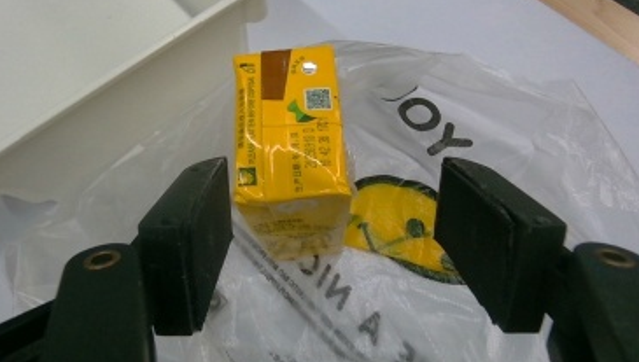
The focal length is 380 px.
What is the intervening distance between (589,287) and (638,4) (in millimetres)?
1614

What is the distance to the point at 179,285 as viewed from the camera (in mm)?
71

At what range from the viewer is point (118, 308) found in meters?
0.056

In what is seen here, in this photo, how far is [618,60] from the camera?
278 mm

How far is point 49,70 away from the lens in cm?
27.3

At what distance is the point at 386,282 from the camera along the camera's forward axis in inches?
8.67

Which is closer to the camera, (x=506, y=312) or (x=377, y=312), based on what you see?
(x=506, y=312)

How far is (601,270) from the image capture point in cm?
6.5

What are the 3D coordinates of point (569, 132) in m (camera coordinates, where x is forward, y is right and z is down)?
(0.197, 0.129, -0.025)

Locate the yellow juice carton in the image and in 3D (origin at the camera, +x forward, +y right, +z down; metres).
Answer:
(293, 133), at (0.135, -0.009, -0.017)

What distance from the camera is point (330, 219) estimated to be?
0.155m

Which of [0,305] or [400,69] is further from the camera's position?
[0,305]

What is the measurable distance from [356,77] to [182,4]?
19.2cm

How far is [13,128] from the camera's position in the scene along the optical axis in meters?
0.256

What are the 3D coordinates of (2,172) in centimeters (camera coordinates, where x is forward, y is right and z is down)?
(17.5, -14.9, -0.4)

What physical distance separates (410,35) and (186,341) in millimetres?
256

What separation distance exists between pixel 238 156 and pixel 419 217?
138mm

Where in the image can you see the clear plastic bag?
(522, 132)

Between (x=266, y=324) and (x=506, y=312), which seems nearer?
(x=506, y=312)
